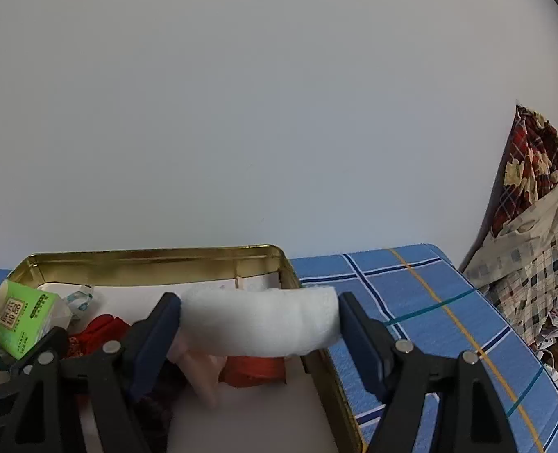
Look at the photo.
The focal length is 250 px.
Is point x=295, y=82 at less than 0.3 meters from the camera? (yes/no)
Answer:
Yes.
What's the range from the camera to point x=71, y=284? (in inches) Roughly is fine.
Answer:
7 inches.
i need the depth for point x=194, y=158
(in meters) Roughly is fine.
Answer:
0.22 meters.
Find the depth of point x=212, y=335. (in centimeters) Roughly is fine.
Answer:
9 centimeters.
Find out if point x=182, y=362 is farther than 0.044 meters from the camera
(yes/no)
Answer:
Yes.
